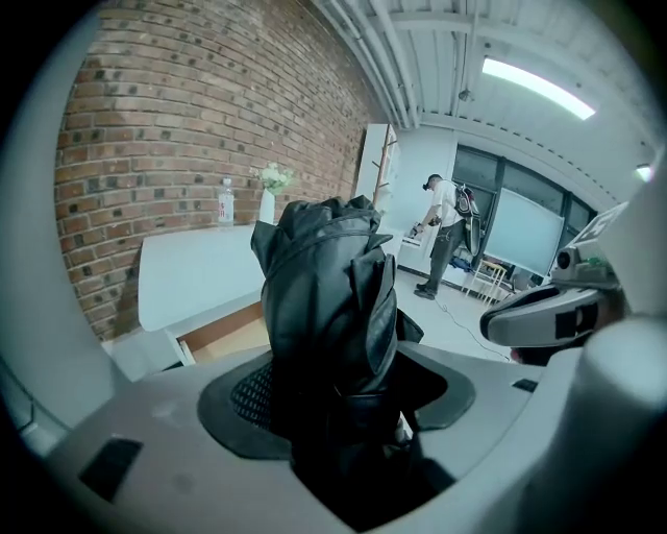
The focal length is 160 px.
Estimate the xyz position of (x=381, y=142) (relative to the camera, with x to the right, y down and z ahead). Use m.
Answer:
(0.496, -1.330, 1.412)

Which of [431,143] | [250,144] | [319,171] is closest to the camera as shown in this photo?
[250,144]

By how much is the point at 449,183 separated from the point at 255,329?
2.138 m

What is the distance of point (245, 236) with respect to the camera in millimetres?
599

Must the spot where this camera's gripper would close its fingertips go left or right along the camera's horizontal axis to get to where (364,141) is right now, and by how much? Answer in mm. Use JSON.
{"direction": "right", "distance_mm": 327}

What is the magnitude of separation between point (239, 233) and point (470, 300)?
3.057m

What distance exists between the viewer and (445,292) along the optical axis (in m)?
2.234

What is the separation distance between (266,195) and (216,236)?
1.011 feet

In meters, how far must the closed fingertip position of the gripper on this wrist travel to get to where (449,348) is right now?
1.566

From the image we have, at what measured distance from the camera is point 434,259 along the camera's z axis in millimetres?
1800

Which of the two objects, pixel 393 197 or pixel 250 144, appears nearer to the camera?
pixel 250 144

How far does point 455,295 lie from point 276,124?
301.0cm

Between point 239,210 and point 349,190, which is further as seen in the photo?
point 349,190

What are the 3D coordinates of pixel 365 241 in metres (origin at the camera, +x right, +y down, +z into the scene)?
(0.018, -0.015, 0.097)

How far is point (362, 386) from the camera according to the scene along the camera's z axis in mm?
75

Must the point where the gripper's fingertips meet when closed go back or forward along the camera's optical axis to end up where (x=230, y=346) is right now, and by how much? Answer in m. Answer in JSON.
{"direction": "forward", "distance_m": 0.258}

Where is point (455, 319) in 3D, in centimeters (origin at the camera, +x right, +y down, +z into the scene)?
(141.4, 63.7, 154.8)

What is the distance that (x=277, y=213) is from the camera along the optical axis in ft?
3.173

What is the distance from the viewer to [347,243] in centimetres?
9.3

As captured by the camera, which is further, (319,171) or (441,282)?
(441,282)

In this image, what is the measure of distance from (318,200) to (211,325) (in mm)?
1201

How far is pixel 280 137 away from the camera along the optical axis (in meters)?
0.750

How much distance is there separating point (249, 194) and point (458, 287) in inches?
126.12

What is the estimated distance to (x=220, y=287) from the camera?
0.854 ft

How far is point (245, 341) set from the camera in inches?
15.79

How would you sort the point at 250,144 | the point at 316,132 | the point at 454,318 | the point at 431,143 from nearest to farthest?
the point at 250,144
the point at 316,132
the point at 454,318
the point at 431,143

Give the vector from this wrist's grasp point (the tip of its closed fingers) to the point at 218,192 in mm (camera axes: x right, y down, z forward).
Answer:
(-557, -397, 490)
